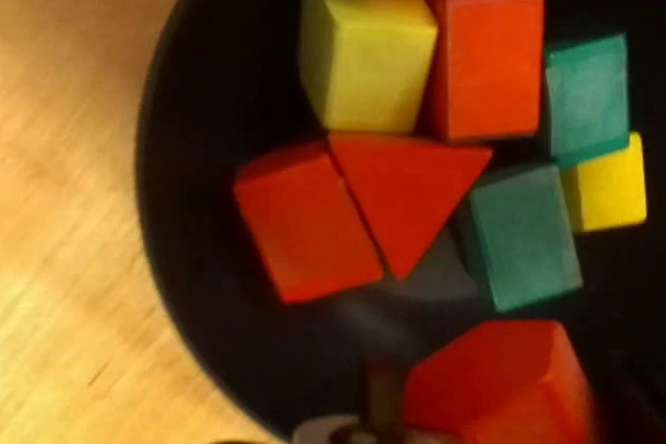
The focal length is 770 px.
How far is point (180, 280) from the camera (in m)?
0.20
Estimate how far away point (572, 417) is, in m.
0.15
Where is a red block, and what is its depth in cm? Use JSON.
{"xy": [510, 427], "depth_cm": 14.9}
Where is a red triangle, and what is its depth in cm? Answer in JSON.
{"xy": [406, 192], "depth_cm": 21.7}
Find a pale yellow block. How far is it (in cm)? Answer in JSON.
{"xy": [369, 54], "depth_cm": 20.0}
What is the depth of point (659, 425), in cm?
13.7
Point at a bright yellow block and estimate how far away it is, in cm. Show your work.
Location: (611, 187)
Edge pixels: (565, 189), (644, 177)
Size in the image = sqrt((644 - 565)**2 + (189 - 177)**2) = 80 px
Real size ~ 2.4 cm
Distance = focal length * real size / size in the image = 770 * 2.4 / 80 = 23.1 cm
